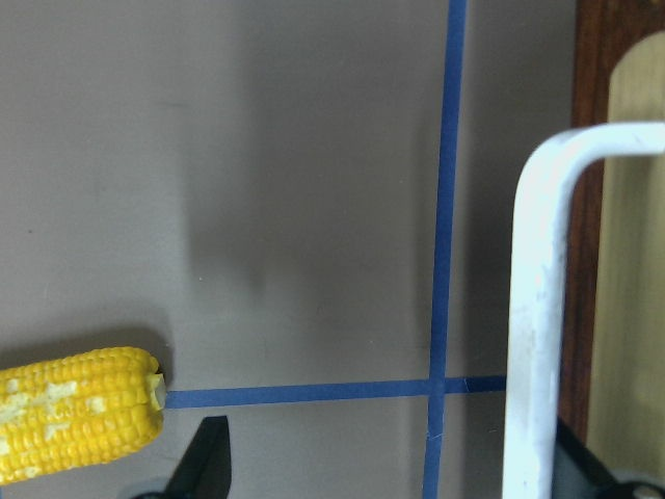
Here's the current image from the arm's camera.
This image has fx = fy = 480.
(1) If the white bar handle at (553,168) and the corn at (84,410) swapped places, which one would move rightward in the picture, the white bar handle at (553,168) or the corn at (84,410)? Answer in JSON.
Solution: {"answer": "the corn"}
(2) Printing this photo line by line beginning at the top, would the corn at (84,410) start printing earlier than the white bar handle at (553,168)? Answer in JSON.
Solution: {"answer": "no"}
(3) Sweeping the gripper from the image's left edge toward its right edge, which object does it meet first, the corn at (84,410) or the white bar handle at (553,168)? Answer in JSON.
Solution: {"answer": "the corn"}
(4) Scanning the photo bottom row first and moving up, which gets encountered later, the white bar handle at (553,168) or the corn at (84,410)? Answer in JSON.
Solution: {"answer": "the white bar handle"}
